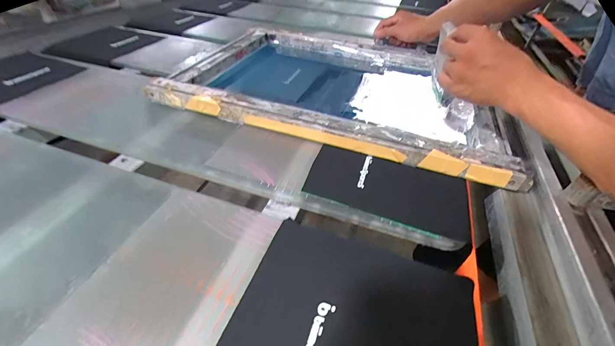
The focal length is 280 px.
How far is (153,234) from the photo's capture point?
0.919ft

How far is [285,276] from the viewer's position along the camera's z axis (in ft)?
0.838

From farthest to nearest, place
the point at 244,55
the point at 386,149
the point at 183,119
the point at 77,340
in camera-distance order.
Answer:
the point at 244,55
the point at 183,119
the point at 386,149
the point at 77,340

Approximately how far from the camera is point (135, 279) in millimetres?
245

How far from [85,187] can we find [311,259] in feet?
0.883

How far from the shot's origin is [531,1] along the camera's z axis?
1.183ft

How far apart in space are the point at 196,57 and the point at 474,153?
54.6 centimetres

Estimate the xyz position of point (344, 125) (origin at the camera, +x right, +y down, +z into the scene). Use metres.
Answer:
(0.051, -0.066, 0.390)

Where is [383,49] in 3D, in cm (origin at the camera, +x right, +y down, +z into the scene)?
(16.8, -27.4, 62.0)

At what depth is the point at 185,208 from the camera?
302 mm

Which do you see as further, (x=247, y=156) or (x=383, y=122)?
(x=383, y=122)

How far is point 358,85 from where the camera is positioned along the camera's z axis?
1.791 feet

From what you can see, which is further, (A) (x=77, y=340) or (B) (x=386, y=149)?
(B) (x=386, y=149)

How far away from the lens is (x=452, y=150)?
14.20 inches

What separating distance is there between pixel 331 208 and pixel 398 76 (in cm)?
37.2

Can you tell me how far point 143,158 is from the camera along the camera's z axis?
368mm

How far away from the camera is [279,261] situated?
26.6 centimetres

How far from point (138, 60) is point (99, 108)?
7.28 inches

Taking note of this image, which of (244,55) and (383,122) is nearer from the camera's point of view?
(383,122)

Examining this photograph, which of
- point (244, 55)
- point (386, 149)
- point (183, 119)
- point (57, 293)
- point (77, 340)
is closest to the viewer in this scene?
point (77, 340)

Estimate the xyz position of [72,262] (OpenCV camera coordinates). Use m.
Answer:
(-0.212, 0.080, 0.251)

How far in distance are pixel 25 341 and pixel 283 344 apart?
0.190 meters

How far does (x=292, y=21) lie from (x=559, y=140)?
0.696m
